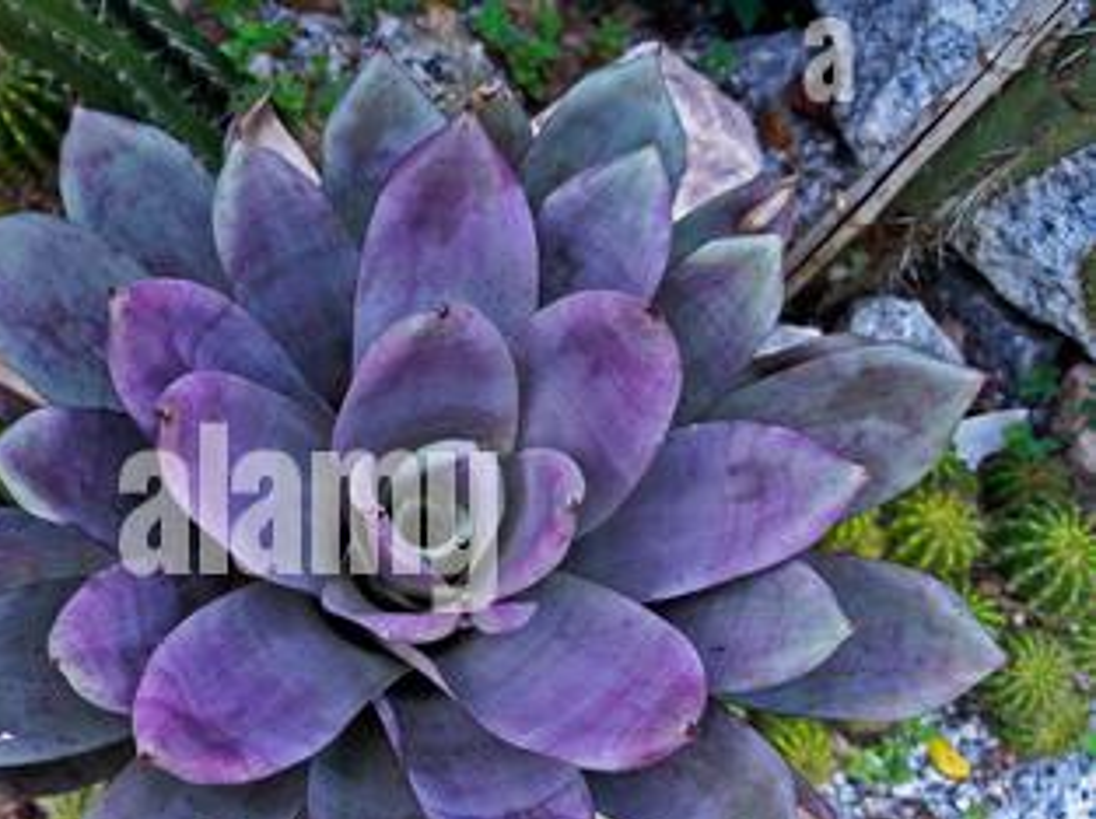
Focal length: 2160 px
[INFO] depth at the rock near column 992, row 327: 76.2 centimetres
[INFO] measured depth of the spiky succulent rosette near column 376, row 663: 56.0 centimetres
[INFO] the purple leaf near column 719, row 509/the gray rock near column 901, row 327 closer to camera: the purple leaf
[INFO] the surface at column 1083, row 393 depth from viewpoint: 74.1 centimetres
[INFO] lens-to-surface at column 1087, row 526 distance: 71.8 centimetres
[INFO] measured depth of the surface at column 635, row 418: 54.4 centimetres
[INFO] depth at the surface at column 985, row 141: 65.4 centimetres
